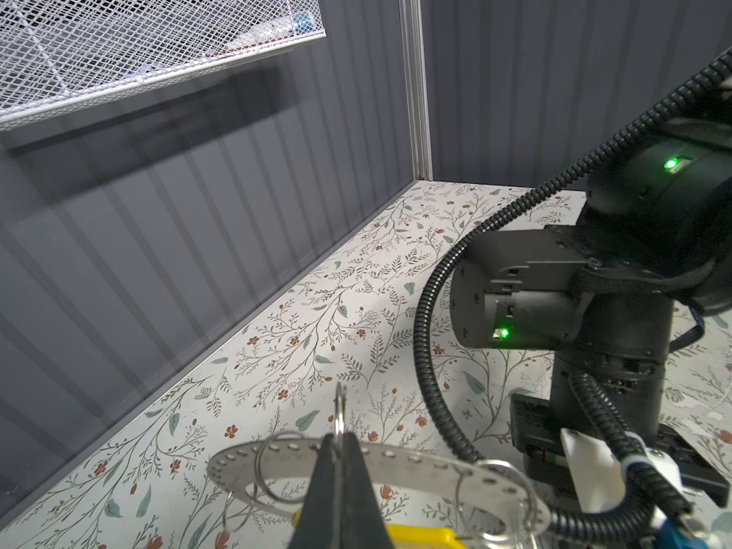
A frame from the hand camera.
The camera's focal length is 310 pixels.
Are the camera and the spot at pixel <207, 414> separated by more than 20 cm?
yes

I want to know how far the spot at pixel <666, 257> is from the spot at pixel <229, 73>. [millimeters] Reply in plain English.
Measured in 3D, the distance from the spot at pixel <666, 257> to the spot at pixel <229, 73> is 536 mm.

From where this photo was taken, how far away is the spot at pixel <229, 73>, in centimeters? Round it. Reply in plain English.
The estimated depth of the spot at pixel <229, 73> from the camera is 45 cm.

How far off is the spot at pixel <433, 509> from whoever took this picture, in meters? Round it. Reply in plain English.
Along the camera's viewing axis, the spot at pixel <433, 509> is 0.28 m out.

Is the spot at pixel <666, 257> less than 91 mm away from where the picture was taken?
no

